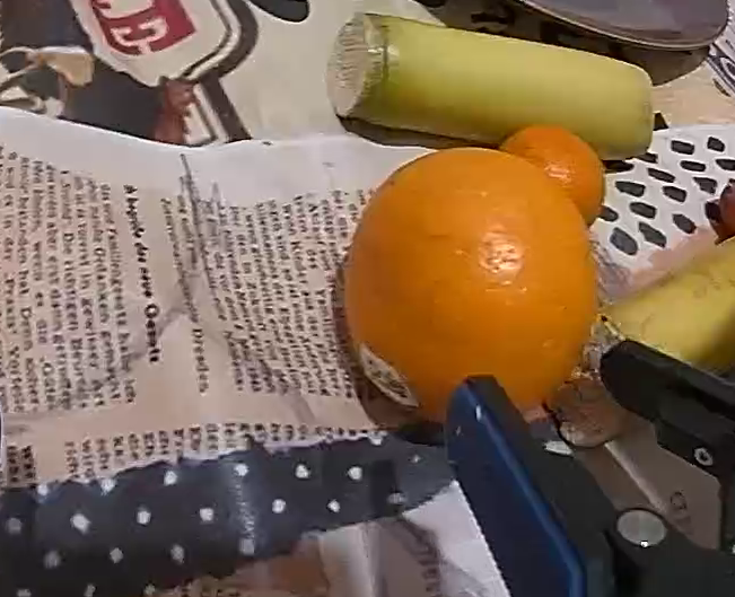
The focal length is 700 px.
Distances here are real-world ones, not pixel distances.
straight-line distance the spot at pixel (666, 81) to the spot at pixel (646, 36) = 3.5cm
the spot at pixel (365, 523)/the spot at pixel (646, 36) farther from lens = the spot at pixel (646, 36)
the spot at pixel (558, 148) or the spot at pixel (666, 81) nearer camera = the spot at pixel (558, 148)
